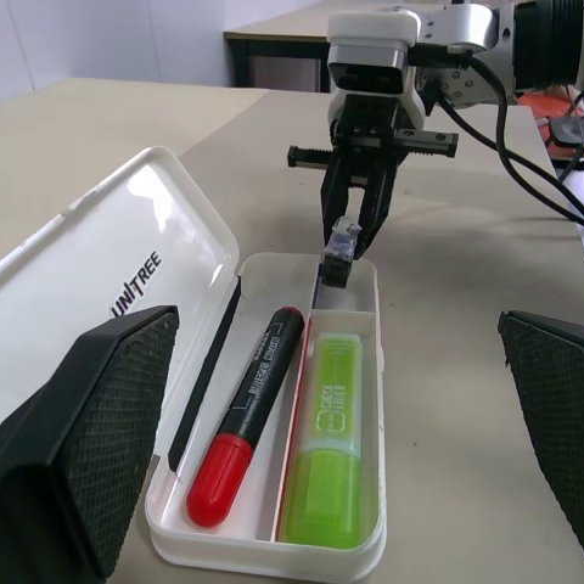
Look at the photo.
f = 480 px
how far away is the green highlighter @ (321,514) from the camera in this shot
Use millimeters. Roughly 182mm from the viewpoint.
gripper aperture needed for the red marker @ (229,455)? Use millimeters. Approximately 18mm.
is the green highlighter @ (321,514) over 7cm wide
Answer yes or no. No
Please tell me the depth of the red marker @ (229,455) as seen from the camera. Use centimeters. It's roughly 20.3cm from the lens.
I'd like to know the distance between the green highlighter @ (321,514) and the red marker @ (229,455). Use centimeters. 4.7cm
